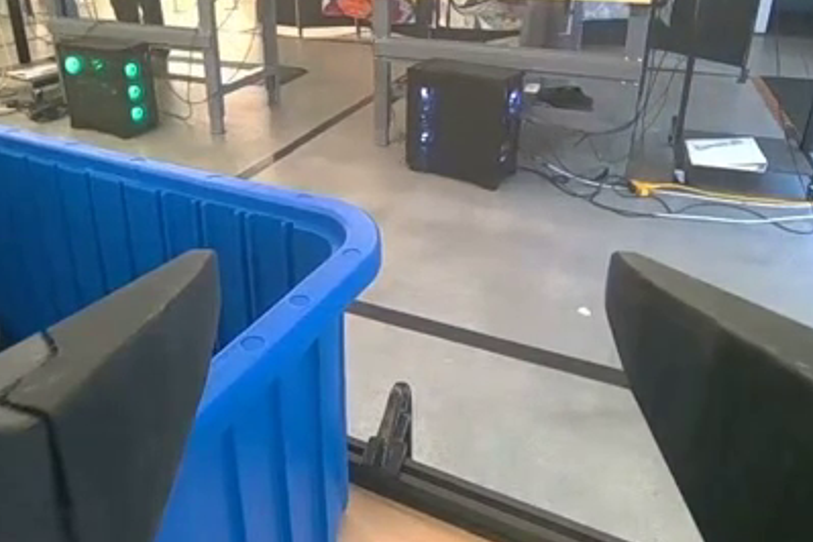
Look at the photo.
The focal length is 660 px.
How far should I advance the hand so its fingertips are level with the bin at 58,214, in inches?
12.5 inches forward.
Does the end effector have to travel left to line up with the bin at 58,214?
yep
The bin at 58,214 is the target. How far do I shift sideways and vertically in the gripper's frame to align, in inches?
8.6 inches left; 5.0 inches down.
